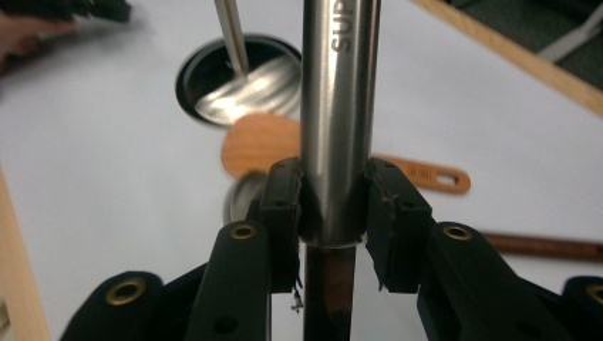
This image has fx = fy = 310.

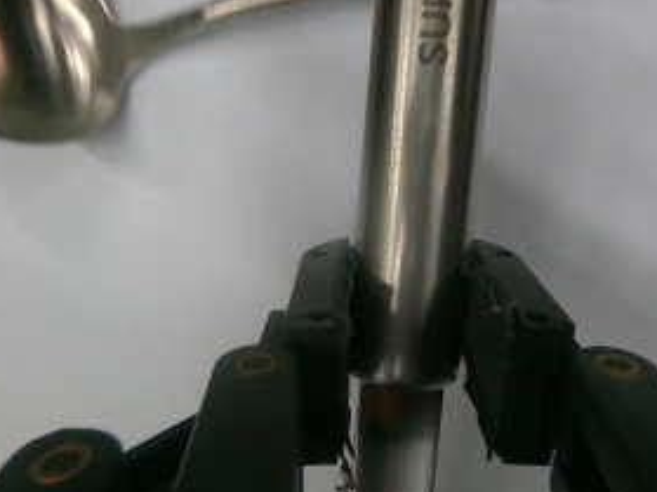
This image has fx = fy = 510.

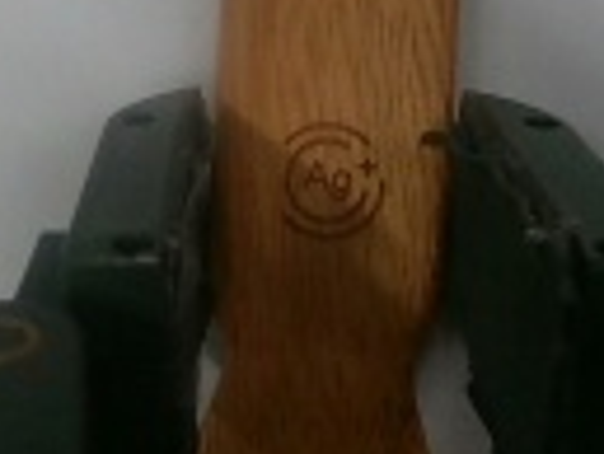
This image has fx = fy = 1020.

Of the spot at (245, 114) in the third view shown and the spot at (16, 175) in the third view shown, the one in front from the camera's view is the spot at (245, 114) in the third view shown.
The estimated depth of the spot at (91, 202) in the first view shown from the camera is 27.0 cm.
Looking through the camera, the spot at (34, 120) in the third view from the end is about 31.8 cm away.
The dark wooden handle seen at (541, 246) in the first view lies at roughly 23.0 cm from the camera.
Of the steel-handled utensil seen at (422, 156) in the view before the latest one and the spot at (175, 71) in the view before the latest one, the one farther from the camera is the spot at (175, 71) in the view before the latest one.
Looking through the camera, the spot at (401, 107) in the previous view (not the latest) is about 9.2 cm away.
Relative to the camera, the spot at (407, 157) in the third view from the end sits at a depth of 29.1 cm.
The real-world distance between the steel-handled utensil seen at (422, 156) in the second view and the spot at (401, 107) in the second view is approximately 1.0 cm.
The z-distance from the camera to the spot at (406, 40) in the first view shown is 37.5 cm.
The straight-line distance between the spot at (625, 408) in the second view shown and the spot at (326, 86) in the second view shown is 12.8 cm.
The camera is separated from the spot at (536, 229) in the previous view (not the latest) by 15.2 cm.
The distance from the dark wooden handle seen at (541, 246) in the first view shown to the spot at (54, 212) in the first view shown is 39.6 cm.
